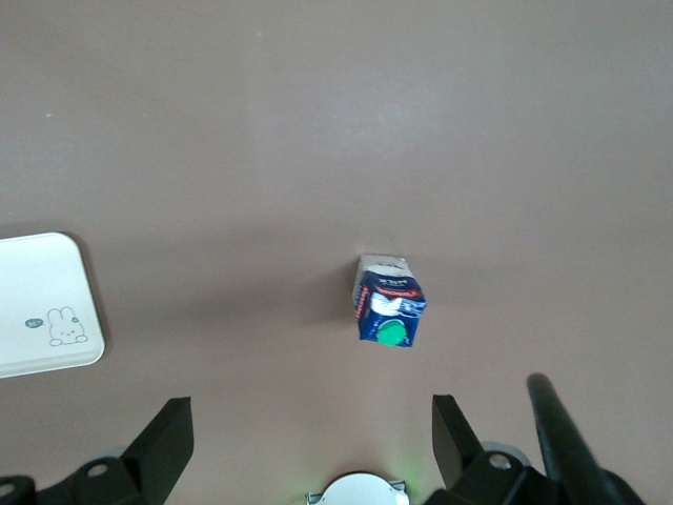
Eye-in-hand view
gap fingertips the green cap ... 0.352 m
